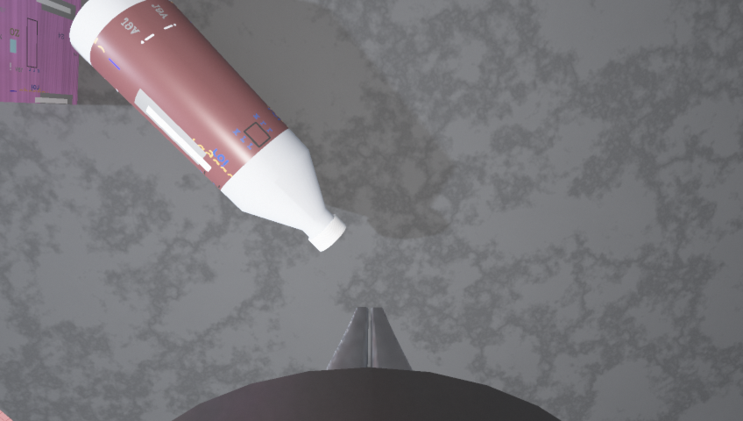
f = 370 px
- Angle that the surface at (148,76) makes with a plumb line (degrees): 84
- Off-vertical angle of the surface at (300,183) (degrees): 46
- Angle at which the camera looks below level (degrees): 75
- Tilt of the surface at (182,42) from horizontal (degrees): 47
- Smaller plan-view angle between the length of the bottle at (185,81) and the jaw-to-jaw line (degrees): 48
